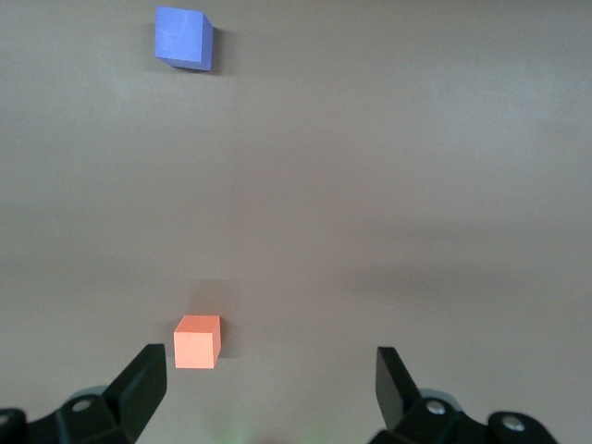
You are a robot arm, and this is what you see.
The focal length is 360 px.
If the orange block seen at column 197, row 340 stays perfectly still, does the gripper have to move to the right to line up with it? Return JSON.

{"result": false}

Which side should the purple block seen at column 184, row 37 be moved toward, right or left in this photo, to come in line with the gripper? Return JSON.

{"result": "right"}

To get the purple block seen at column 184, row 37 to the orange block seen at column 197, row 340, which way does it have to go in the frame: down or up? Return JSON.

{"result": "down"}

